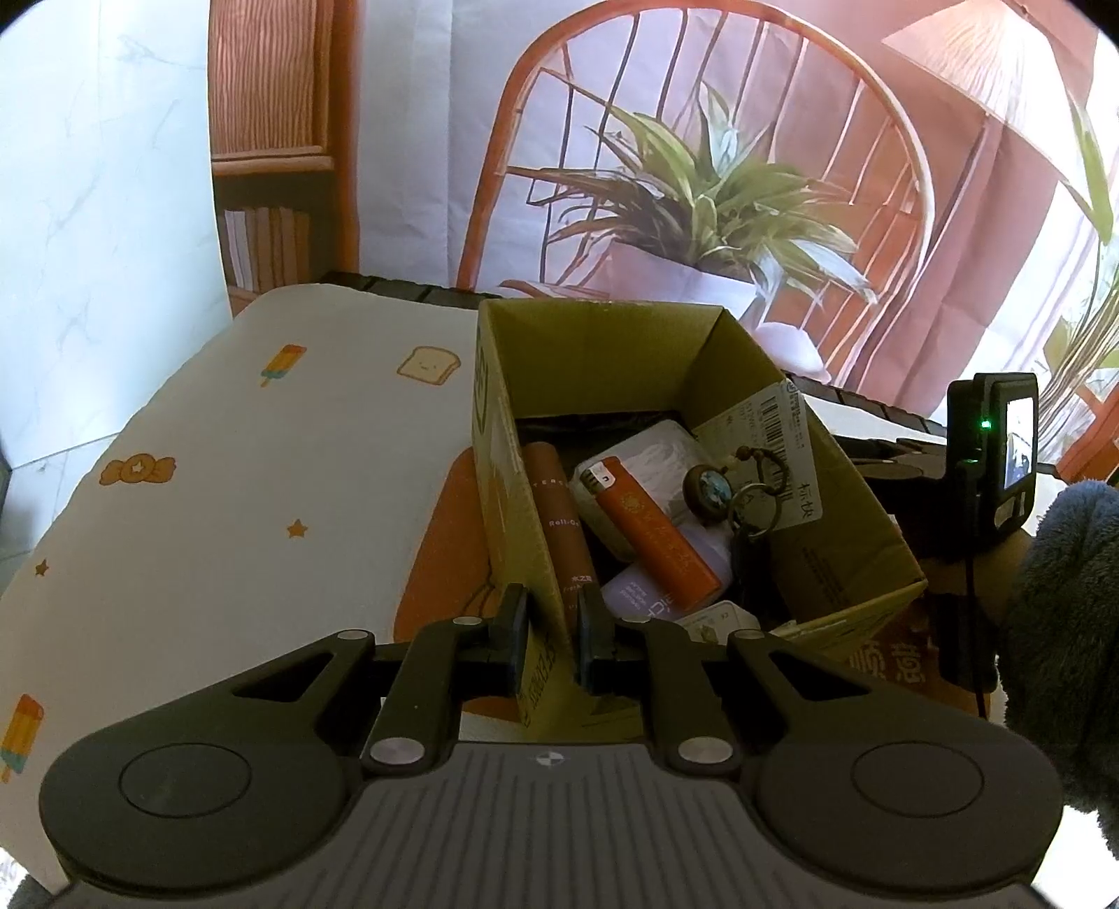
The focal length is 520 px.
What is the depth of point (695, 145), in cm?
35.5
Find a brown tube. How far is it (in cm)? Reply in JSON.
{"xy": [559, 525], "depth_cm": 19.8}
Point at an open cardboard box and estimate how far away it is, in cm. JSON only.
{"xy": [825, 539], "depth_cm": 22.6}
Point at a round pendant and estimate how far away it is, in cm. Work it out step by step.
Location: (727, 490)
Edges: (694, 466), (721, 521)
Span in pixels = sqrt((721 - 694)**2 + (521 - 466)**2) = 61 px
Actual span ~ 3.1 cm
Distance from the camera = focal length * actual span / span in pixels = 520 * 3.1 / 61 = 26.4 cm
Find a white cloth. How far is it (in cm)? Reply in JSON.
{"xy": [231, 448], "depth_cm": 29.2}
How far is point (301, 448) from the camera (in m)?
0.302
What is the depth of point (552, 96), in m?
0.346
